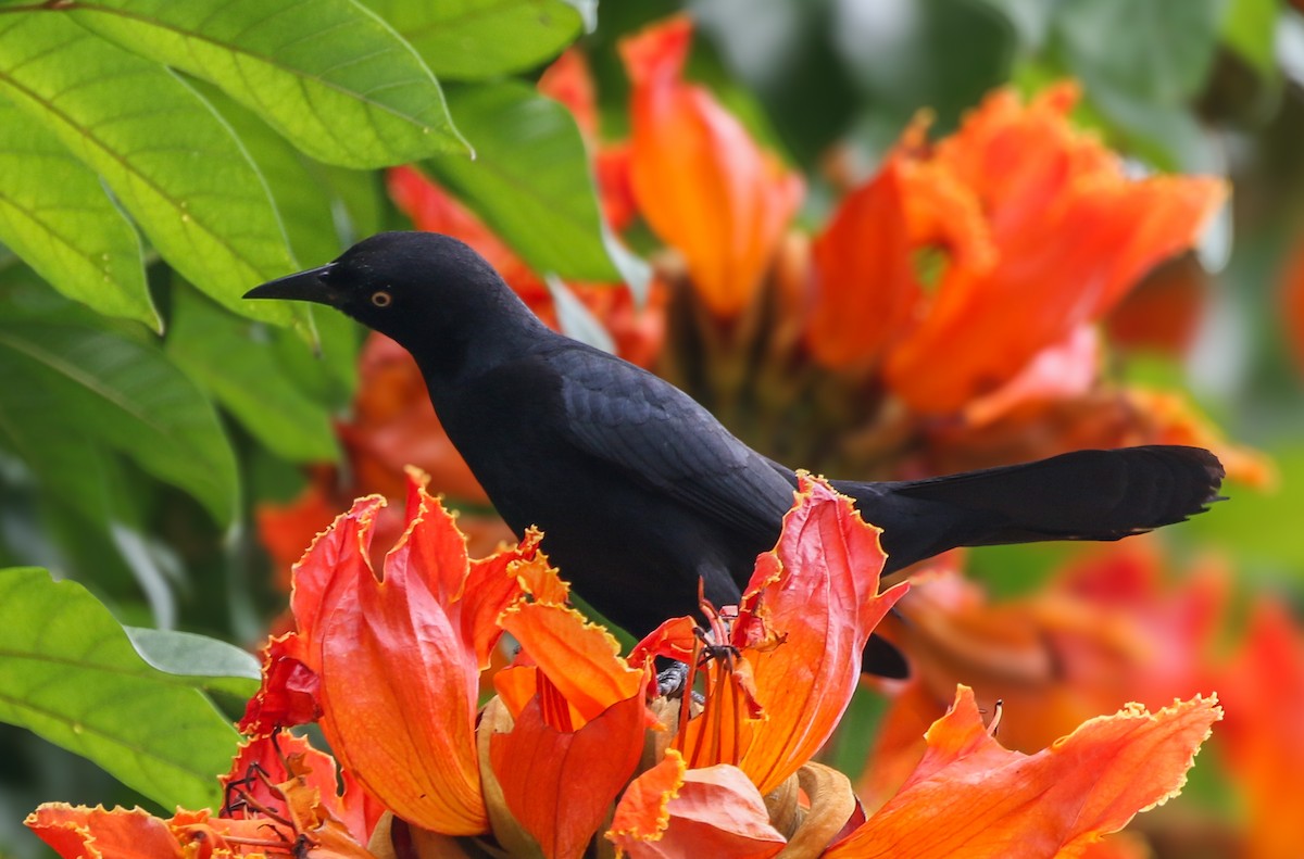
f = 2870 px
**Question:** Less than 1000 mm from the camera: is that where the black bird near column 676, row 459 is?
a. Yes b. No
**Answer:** a.

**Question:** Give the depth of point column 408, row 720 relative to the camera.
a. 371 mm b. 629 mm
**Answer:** b.

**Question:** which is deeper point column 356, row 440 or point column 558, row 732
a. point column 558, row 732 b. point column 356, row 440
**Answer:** b.

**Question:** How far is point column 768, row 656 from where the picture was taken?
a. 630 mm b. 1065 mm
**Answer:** a.

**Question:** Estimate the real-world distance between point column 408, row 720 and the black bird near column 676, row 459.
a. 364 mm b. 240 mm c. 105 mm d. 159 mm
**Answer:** d.

